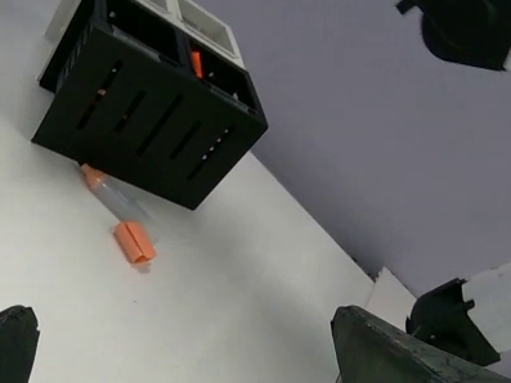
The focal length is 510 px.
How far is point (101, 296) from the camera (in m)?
0.402
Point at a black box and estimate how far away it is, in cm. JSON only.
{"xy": [135, 115], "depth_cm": 46.1}
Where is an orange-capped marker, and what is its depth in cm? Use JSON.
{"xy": [131, 237], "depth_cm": 45.0}
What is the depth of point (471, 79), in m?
0.656
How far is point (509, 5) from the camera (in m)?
0.334
